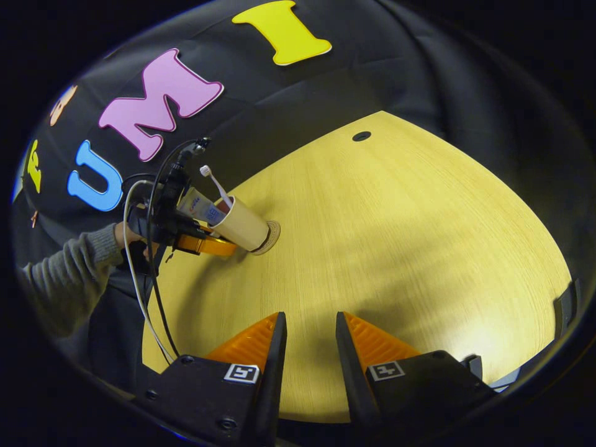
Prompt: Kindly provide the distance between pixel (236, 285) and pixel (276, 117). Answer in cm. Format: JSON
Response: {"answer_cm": 51.8}

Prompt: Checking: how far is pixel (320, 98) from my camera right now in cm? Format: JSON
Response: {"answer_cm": 47.7}

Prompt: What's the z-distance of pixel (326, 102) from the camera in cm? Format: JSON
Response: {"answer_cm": 48.8}

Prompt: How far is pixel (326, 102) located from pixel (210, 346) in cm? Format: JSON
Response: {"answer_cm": 75.7}

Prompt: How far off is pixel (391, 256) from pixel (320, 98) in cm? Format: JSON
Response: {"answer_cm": 52.6}

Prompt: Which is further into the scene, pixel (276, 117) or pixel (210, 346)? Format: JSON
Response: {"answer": "pixel (276, 117)"}

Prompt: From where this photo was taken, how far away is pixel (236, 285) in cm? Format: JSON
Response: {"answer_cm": 37.1}

